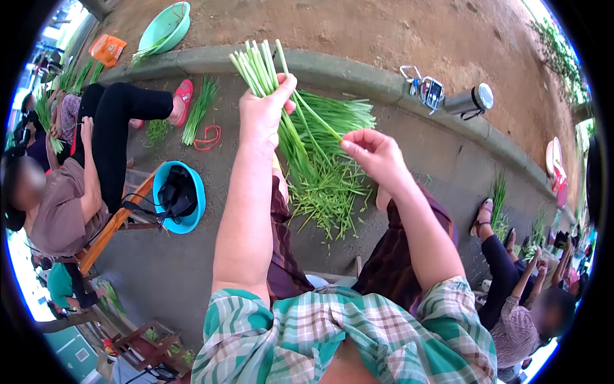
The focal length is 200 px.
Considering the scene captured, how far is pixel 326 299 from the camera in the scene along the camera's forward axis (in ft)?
0.933

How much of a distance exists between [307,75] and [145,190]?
886 mm

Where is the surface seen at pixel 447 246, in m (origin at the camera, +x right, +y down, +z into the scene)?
(0.232, 0.103, 0.244)

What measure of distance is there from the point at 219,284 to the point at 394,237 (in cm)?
39.2

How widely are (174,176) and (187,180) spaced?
7.3 cm

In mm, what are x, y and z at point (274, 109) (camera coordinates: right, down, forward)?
(-40, -98, 250)

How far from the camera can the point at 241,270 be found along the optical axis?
25.5 centimetres

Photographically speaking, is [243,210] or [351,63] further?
[351,63]

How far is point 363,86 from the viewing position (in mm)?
655

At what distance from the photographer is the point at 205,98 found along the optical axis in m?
0.803

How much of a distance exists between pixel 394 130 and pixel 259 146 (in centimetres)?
69.9

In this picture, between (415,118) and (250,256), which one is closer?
(250,256)

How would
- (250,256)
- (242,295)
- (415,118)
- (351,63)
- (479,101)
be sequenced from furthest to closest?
(415,118) > (351,63) > (479,101) > (250,256) > (242,295)

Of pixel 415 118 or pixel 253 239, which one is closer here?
pixel 253 239

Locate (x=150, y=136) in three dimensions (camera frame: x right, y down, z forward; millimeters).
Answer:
(-859, -260, 831)

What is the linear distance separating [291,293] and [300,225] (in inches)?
17.39

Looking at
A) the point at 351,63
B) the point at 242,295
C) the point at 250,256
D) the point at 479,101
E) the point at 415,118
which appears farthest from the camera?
the point at 415,118

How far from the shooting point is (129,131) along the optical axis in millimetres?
851

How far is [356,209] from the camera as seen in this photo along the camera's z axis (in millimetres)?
789

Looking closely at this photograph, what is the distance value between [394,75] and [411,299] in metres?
0.730

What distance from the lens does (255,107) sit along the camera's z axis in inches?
9.65

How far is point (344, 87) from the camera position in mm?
697

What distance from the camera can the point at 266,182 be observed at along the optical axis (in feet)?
0.902
